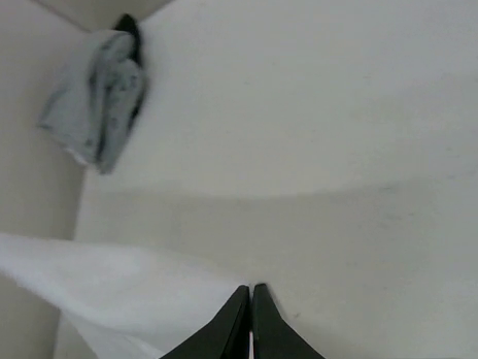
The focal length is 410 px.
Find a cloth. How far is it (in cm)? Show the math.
Location: (93, 102)
Edge pixels: (71, 152), (130, 33)
Span in the image = √((130 - 71)² + (152 - 33)²) = 133 px
Real span ≈ 22.3 cm
Depth = focal length · real span / span in the image = 410 · 22.3 / 133 = 68.7 cm
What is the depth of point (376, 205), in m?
0.36
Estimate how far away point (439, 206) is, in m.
0.32
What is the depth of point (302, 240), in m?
0.41
